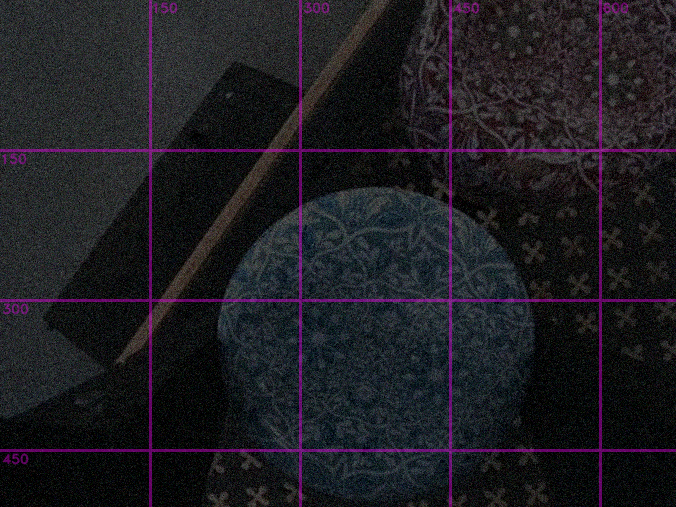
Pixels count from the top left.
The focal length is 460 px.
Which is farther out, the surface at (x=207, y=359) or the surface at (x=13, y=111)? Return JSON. {"value": "surface at (x=13, y=111)"}
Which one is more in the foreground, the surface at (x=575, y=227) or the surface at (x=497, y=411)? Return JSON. {"value": "surface at (x=497, y=411)"}
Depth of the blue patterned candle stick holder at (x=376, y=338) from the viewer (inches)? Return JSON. {"value_in": 3.3}
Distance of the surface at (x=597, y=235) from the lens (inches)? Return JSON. {"value_in": 9.7}
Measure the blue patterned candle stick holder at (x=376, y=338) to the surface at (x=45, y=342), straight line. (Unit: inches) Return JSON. {"value_in": 45.1}
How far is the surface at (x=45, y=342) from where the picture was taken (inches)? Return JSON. {"value_in": 39.4}
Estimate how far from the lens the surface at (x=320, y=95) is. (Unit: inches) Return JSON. {"value_in": 9.6}
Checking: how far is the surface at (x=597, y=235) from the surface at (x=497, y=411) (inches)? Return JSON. {"value_in": 7.8}
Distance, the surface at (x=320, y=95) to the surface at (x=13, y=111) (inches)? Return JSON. {"value_in": 43.5}
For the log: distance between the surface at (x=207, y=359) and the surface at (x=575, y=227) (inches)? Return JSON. {"value_in": 8.9}
